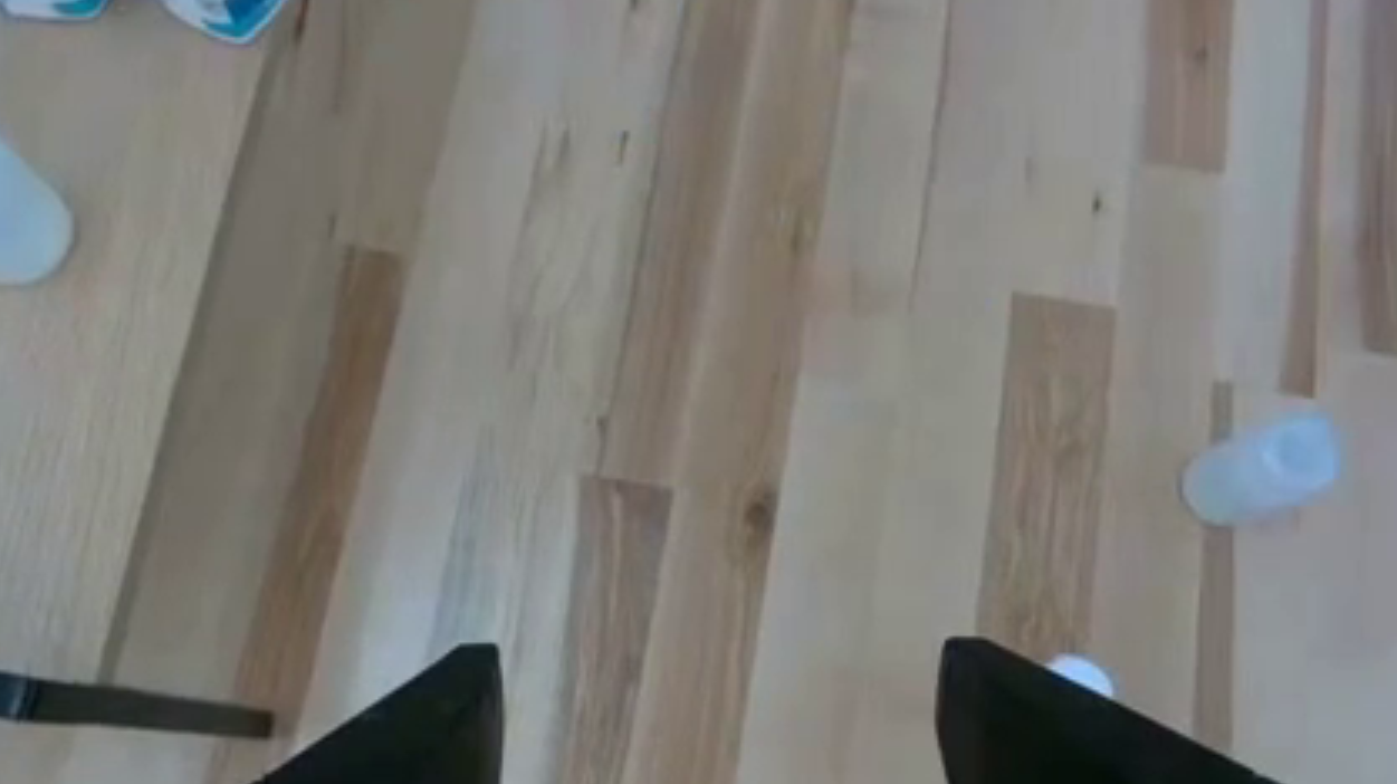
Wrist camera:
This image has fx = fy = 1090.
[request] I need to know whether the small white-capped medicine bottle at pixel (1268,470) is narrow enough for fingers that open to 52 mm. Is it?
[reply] yes
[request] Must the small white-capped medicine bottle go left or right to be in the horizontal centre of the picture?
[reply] left
